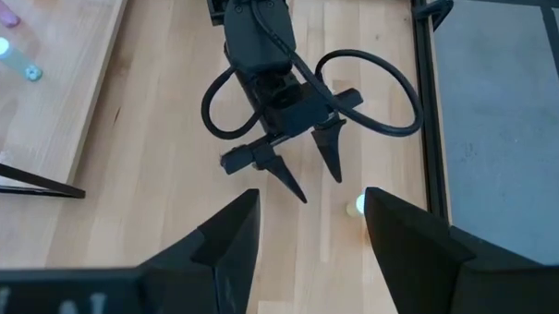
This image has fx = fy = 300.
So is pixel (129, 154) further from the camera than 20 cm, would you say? yes
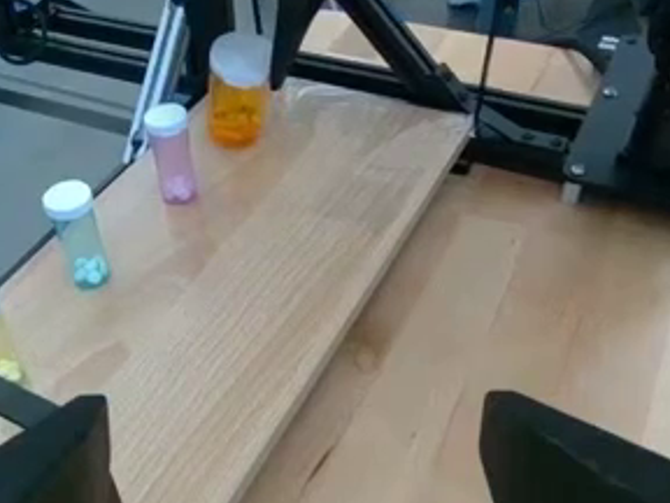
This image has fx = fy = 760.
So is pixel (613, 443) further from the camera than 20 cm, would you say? no
